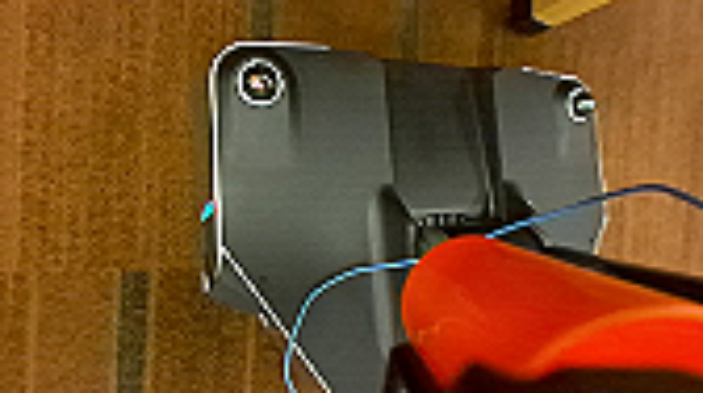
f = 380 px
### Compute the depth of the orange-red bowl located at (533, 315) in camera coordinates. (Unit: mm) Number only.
112

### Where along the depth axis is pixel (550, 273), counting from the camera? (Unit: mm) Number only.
132

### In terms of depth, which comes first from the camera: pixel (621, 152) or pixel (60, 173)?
pixel (60, 173)

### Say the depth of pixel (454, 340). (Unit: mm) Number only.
130

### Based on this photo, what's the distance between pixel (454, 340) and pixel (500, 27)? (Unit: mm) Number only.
996

